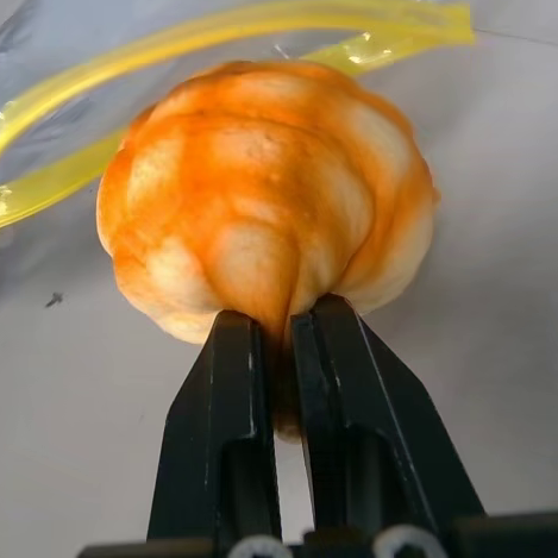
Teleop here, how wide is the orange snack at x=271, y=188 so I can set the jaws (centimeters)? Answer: 6.7 centimeters
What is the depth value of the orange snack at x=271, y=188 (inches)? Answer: 3.0 inches
